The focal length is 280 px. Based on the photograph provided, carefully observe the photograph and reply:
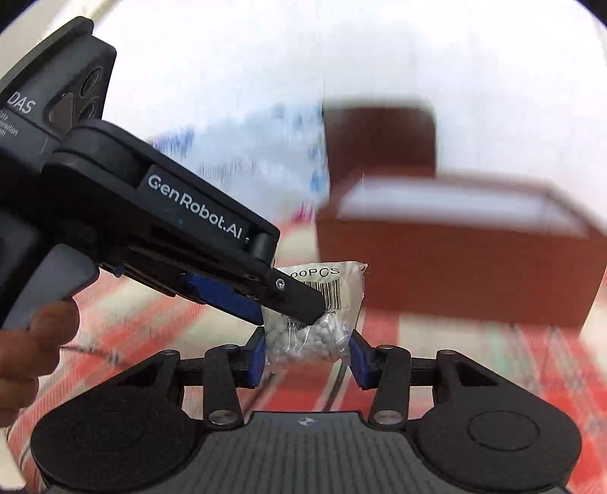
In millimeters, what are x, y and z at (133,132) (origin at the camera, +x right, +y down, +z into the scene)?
(-535, -411, 669)

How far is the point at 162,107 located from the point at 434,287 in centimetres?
78.4

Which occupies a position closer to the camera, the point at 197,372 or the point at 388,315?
the point at 197,372

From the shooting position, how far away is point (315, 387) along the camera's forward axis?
186mm

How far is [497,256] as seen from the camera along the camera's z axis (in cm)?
19.3

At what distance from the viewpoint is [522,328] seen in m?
0.206

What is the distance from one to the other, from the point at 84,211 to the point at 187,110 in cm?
68.7

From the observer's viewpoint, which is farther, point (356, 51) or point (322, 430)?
point (356, 51)

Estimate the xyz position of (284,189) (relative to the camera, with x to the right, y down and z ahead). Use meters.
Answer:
(-0.050, -0.163, 0.573)

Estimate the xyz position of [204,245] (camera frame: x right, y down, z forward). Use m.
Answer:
(-0.032, -0.007, 0.083)

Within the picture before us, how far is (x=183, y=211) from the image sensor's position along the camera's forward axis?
0.077 metres

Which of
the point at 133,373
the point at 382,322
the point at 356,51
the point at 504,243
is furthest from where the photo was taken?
the point at 356,51

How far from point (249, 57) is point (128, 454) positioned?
2.263 feet

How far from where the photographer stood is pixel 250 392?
7.29 inches

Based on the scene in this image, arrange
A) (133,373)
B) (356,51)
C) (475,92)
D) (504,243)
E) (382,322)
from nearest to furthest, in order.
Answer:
1. (133,373)
2. (504,243)
3. (382,322)
4. (475,92)
5. (356,51)

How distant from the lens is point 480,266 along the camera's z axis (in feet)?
0.669

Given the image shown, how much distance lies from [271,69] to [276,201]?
0.990 ft

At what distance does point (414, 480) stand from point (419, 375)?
0.053m

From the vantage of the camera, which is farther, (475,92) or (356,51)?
(356,51)

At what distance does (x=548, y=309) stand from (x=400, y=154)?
1.248 ft

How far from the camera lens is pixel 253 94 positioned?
20.85 inches

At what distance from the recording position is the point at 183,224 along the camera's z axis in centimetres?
7.6

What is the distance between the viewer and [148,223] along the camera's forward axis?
0.243ft
